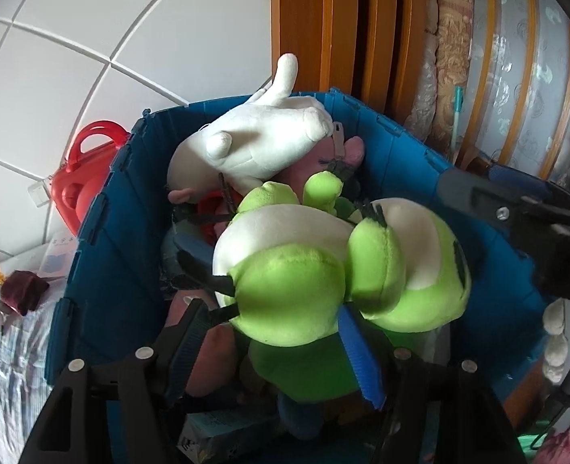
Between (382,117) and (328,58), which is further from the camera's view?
(328,58)

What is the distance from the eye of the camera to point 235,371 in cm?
22.4

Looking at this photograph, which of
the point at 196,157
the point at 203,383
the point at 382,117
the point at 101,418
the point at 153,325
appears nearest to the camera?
the point at 101,418

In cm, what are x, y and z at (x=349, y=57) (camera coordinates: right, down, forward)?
(17.8, -46.1, 52.3)

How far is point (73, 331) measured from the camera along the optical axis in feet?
0.340

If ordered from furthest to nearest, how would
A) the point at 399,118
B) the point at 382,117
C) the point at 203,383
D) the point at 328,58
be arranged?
the point at 399,118 > the point at 328,58 > the point at 382,117 > the point at 203,383

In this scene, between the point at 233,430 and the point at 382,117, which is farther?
the point at 382,117

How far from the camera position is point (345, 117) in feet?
1.431

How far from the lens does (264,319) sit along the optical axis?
11.5cm

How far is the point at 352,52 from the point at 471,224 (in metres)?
0.550

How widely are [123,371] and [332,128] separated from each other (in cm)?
27.3

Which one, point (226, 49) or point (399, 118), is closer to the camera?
point (226, 49)

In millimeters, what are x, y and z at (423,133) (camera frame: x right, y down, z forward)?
(542, -383, 796)

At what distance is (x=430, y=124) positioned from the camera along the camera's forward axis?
0.773 meters

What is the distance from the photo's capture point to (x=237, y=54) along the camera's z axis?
546 mm

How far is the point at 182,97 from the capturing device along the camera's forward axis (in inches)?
22.54

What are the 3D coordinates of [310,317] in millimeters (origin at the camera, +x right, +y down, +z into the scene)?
(12, 40, 111)

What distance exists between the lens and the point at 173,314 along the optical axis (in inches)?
9.01

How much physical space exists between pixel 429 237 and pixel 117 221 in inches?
10.66

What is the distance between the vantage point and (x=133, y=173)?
0.866 feet

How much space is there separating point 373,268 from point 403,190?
256 millimetres

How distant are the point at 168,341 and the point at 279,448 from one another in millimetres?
243

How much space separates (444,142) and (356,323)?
106.6 cm
